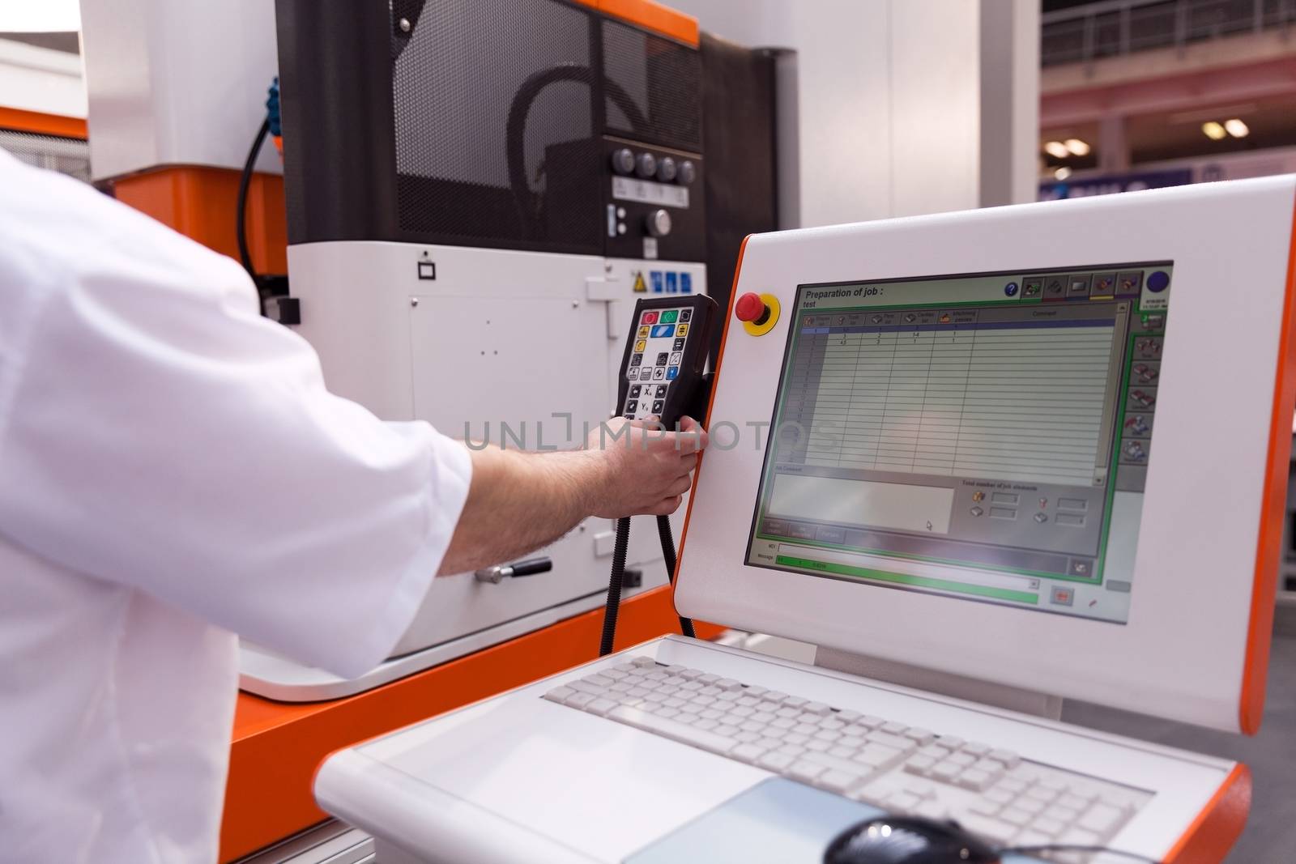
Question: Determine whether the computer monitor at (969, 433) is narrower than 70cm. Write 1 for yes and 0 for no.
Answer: 1

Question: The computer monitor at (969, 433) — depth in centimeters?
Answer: 98.4cm from the camera.

